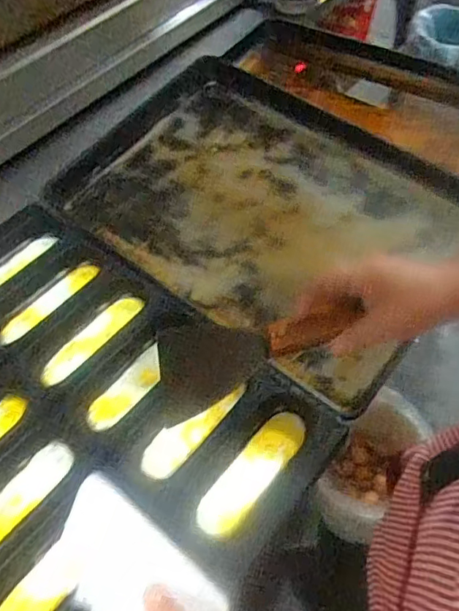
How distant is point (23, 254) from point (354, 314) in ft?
1.879

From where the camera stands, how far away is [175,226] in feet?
2.638

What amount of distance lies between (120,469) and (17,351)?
0.231 metres

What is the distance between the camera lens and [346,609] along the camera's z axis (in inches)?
43.87

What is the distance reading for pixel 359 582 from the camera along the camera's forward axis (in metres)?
1.128

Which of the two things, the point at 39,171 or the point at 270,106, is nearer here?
the point at 270,106

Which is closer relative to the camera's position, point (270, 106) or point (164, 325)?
point (164, 325)

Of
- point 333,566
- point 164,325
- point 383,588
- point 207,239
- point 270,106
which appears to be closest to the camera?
point 383,588

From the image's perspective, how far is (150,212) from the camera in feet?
2.662

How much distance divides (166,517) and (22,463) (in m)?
0.187

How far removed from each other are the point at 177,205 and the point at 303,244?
0.717ft

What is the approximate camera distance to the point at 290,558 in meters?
1.177

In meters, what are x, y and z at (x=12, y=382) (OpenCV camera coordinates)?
(-0.277, 0.099, 0.680)

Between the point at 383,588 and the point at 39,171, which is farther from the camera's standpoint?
the point at 39,171

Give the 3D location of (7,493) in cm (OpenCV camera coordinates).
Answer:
(-25.0, 21.5, 60.4)

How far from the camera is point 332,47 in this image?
103.7cm

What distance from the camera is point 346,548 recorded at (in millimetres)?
1159

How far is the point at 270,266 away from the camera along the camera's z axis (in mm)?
748

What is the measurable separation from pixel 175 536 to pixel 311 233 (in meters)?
0.460

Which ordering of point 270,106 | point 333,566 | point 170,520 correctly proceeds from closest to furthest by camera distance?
point 170,520 < point 270,106 < point 333,566

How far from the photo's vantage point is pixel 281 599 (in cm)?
114.4

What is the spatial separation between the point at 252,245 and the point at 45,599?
0.508 meters

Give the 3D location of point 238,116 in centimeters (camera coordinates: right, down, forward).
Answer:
(2.0, -34.2, 88.5)
